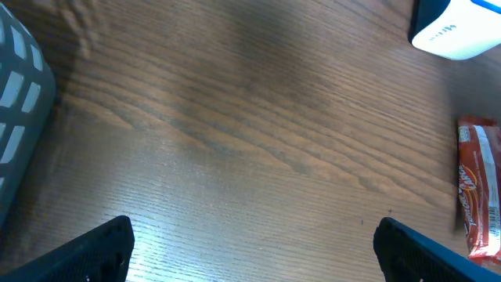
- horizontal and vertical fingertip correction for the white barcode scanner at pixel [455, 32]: 9 in to the right, 2 in up
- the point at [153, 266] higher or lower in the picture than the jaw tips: lower
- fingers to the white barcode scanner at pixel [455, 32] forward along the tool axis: 9 in
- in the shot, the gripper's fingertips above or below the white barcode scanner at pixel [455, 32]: below
